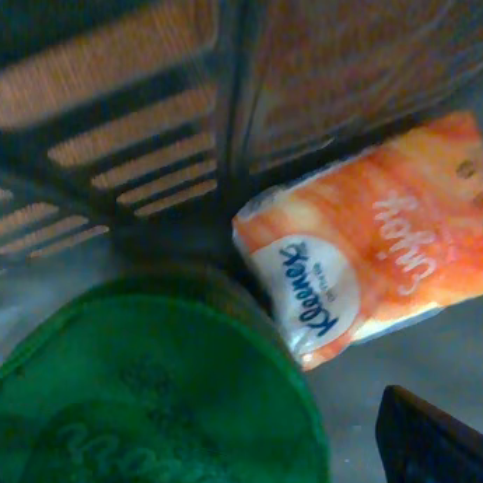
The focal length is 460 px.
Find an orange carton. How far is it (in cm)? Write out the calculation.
Position in the image: (385, 240)
Opposite edges: (347, 161), (415, 320)
Size in the image = √((415 − 347)² + (320 − 161)²) = 173 px
Real size ≈ 5.1 cm
Depth = focal length × real size / size in the image = 460 × 5.1 / 173 = 13.6 cm
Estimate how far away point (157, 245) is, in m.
0.157
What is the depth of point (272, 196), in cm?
13.7
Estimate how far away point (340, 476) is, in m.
0.167
